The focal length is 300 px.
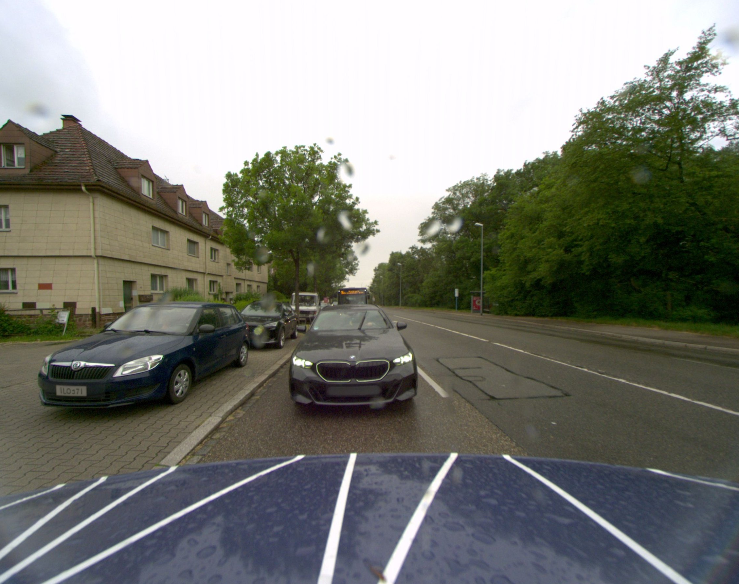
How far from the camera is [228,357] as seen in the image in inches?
225

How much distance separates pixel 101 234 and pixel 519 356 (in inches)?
660

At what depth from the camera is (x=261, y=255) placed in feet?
44.2

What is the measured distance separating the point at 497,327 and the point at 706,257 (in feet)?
32.1

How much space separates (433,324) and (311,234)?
1029cm

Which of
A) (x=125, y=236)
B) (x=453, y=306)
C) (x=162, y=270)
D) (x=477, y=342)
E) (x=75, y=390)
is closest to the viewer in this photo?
(x=75, y=390)

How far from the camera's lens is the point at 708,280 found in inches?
564

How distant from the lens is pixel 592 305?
22.2 m

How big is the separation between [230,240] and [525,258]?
22.5m

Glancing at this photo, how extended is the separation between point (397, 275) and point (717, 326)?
6030cm

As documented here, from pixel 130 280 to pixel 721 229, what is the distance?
2766cm

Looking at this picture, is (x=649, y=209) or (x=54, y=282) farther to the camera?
(x=649, y=209)

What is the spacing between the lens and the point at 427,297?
209ft

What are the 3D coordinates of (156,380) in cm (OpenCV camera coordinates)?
(-278, 116, 369)

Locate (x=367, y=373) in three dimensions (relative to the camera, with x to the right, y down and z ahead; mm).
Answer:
(-44, 1027, 3686)

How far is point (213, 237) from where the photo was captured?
74.2ft

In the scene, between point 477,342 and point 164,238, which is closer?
point 477,342

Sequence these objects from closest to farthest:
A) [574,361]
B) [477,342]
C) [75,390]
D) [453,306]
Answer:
[75,390]
[574,361]
[477,342]
[453,306]

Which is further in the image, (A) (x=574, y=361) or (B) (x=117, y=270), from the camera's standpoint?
(B) (x=117, y=270)

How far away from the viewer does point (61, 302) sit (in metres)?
12.2

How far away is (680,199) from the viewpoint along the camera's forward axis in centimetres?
1358

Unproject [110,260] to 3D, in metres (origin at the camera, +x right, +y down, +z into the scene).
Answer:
(-11.82, -1.41, 12.98)

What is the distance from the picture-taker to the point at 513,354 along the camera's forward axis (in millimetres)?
8609
